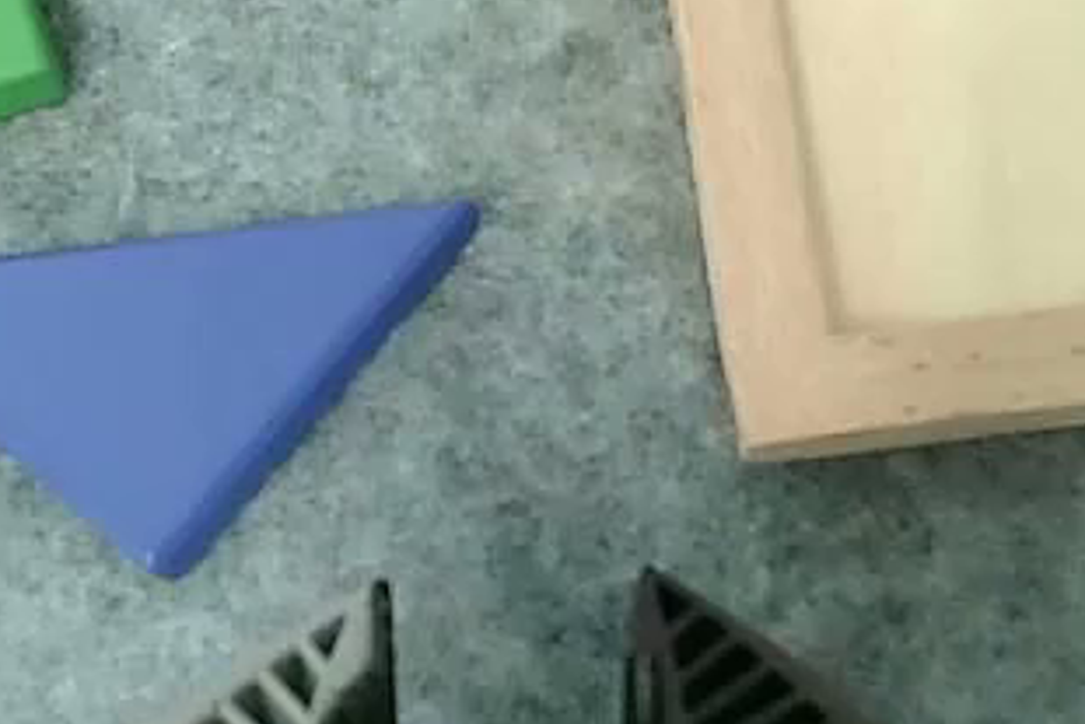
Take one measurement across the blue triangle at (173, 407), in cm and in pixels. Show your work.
Actual size ≈ 3.2 cm
Opposite edges: (152, 238), (193, 560)
Size in pixels = √((193 − 152)² + (560 − 238)²) = 325 px
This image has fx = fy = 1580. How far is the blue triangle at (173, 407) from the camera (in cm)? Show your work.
Distance from the camera = focal length × actual size / size in pixels = 1580 × 3.2 / 325 = 15.6 cm
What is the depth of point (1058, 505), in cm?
15.4
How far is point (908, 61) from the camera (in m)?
0.164
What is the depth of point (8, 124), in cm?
17.2
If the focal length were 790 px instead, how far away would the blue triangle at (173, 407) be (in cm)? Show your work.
Distance from the camera = focal length × actual size / size in pixels = 790 × 3.2 / 325 = 7.8 cm
